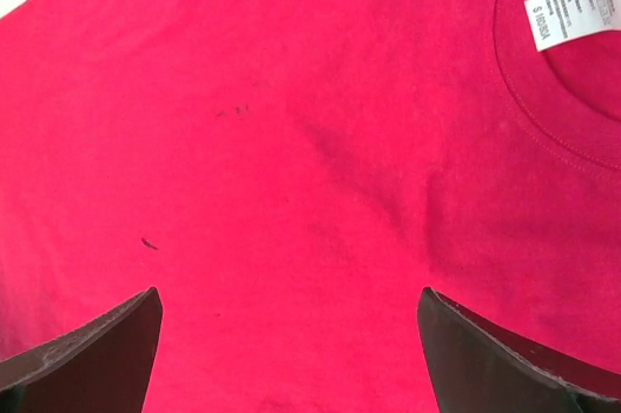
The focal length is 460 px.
Q: How far in the gripper's pointing direction does the fabric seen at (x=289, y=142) lie beyond the fingertips, in cm? Leave out the unit.
A: 15.9
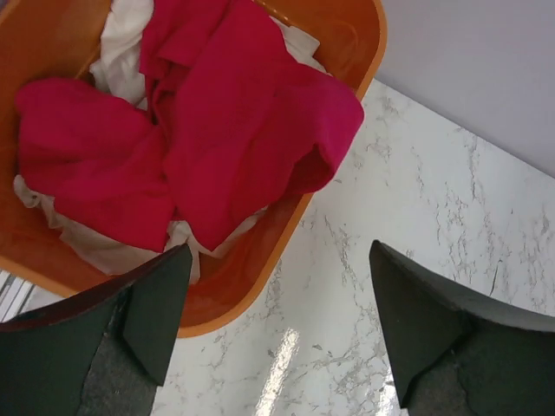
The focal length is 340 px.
Q: How far in the gripper's pointing direction does the pink cloth seen at (x=257, y=129) lie beyond the fingertips, in cm? Leave out the unit.
A: 16.9
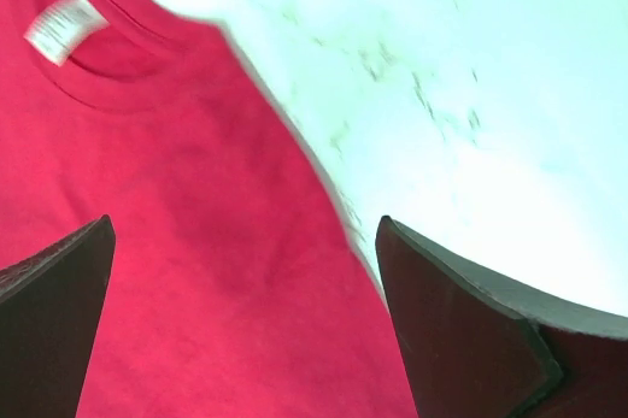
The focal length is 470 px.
Q: How far in the gripper's pointing direction does the fabric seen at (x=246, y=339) lie beyond the fingertips, in cm? Leave out the unit.
A: 2.0
